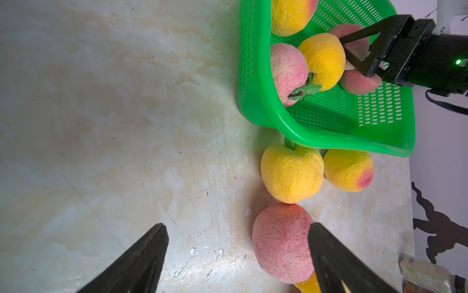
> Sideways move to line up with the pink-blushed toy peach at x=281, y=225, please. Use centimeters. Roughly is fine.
5 to the right
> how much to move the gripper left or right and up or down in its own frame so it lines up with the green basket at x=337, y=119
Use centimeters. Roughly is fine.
21 to the right and 3 down
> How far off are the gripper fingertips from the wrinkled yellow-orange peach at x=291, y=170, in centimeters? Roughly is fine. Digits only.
10
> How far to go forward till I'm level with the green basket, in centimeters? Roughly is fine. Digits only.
26
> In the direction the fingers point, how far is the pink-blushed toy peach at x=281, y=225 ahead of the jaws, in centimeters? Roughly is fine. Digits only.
6
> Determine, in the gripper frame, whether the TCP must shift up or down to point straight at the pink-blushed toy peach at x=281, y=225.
down
